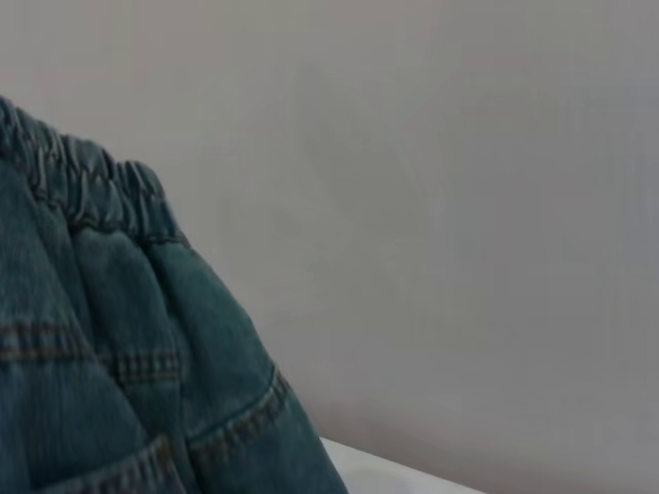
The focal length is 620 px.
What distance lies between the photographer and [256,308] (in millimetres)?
477

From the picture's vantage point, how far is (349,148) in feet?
1.187

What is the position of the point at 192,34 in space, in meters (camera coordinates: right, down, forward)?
(-0.093, -0.138, 0.405)

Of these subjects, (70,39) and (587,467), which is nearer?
(587,467)

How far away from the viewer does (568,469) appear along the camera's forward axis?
354 mm

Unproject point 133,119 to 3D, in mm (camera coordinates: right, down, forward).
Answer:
(-154, -98, 477)

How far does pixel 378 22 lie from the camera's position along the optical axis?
0.321 meters

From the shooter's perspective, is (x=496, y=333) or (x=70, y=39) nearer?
(x=496, y=333)

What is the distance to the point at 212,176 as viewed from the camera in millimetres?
447

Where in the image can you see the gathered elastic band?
[93, 190]

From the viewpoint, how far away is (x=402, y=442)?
433mm

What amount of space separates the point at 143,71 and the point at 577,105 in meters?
0.305

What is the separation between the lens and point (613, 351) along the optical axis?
1.019 ft

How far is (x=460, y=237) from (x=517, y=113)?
0.075 m

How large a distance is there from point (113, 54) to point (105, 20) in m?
0.023

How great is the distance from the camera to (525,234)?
1.033 ft

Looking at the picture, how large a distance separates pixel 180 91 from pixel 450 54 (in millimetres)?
208

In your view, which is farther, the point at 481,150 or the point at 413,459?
the point at 413,459
